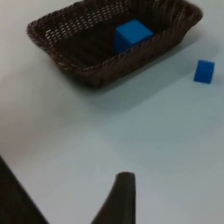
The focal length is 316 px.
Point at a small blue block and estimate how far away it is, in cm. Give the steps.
Pixel: (203, 72)
Edges: (202, 82), (206, 61)
Span in the image = √((206 − 202)² + (82 − 61)²) = 21 px
True span ≈ 3.8 cm
Distance = focal length × true span ÷ span in the image = 316 × 3.8 ÷ 21 = 57.2 cm
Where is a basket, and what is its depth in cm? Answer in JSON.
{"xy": [88, 73], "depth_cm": 48.2}
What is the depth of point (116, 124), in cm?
49.8
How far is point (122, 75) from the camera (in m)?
0.557
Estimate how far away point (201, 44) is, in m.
0.644
